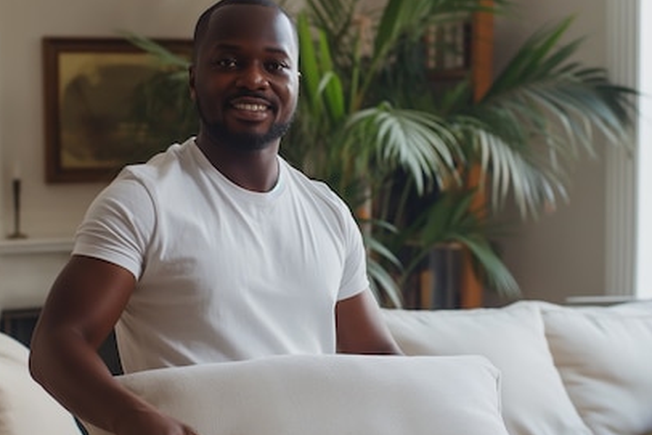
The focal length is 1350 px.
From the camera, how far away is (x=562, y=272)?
4.85 metres

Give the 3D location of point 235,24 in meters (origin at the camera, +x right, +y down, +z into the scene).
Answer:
(-0.10, -0.21, 1.50)

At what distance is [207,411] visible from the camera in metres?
1.44

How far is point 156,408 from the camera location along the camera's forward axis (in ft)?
4.62

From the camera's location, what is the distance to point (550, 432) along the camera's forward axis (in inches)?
122

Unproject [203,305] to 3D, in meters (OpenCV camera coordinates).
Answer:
(-0.13, 0.10, 1.46)

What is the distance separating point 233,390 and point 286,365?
0.08 m

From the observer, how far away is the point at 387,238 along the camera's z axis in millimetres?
4617

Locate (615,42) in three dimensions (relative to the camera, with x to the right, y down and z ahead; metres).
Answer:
(0.96, -0.58, 4.55)

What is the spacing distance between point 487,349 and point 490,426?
1.53 meters

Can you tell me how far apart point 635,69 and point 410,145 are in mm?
972

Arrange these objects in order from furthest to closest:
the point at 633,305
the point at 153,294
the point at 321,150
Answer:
the point at 321,150 > the point at 633,305 > the point at 153,294

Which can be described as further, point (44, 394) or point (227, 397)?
point (44, 394)

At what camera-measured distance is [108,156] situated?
17.2 feet

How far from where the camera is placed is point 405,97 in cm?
462

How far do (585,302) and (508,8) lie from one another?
1.48 metres

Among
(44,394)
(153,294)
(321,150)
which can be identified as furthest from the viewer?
(321,150)

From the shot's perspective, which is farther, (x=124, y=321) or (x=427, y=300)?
(x=427, y=300)

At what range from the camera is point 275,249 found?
5.01 feet

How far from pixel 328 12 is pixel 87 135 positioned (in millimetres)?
1174

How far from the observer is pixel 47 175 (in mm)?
5164

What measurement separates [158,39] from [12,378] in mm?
3007

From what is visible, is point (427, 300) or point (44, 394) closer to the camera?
point (44, 394)
